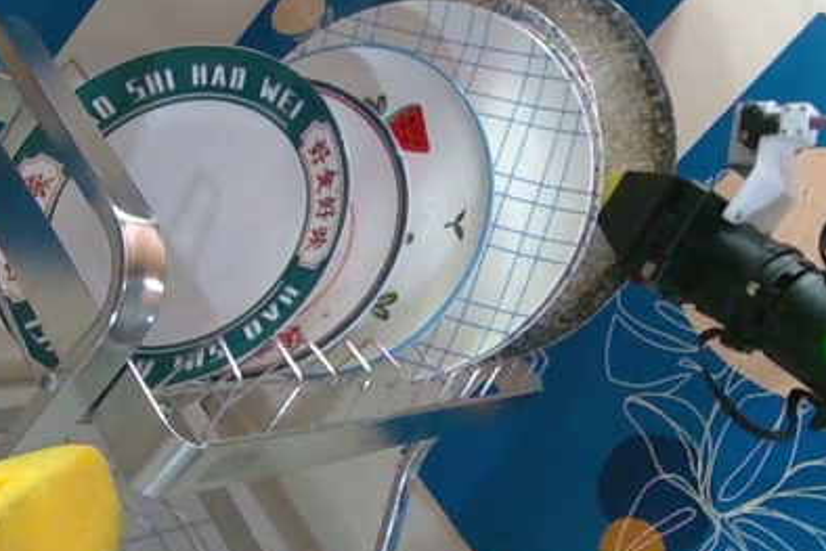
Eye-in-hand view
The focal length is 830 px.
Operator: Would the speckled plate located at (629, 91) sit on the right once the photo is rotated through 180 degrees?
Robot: no
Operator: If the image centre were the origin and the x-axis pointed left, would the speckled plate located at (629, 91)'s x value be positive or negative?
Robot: negative
